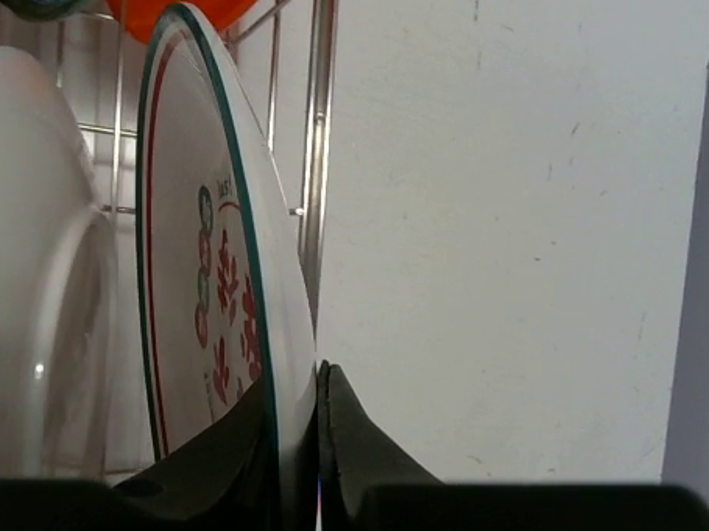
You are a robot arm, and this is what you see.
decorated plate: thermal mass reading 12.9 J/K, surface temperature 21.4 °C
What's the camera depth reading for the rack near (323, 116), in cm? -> Around 23.1 cm.
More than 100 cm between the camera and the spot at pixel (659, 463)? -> No.
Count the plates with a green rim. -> There is one plate with a green rim.
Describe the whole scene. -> A dark gripper reaches in from the bottom of the view, at the edge of a white plate with a green rim, a red line and red and green decoration. The plate stands upright in a metal wire rack, with a white dish to its left and part of something orange at the top. To the right is a plain, pale surface with small scuff marks.
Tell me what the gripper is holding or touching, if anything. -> The gripper has the edge of a white, green-rimmed plate between its fingers.
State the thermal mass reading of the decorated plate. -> 12.9 J/K
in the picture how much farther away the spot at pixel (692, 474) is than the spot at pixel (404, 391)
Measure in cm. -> Around 16.8 cm.
